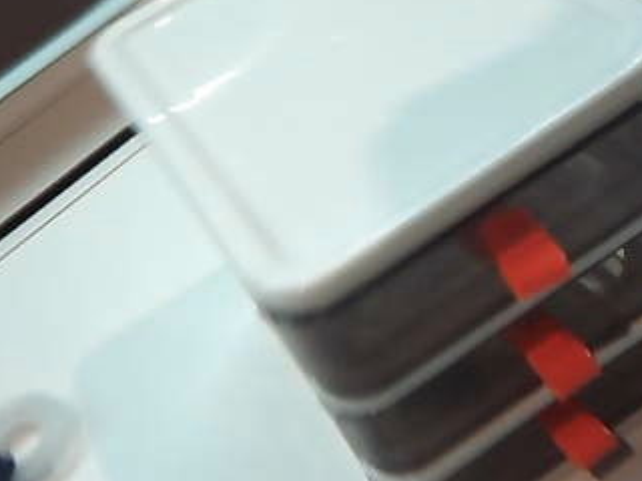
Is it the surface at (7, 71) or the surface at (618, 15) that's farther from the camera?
The surface at (7, 71).
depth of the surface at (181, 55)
Approximately 28.7cm.
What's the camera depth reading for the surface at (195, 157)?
Approximately 25.4cm.
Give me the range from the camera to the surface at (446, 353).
Approximately 25.6cm.
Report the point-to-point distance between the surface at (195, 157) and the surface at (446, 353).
Approximately 8.9cm.
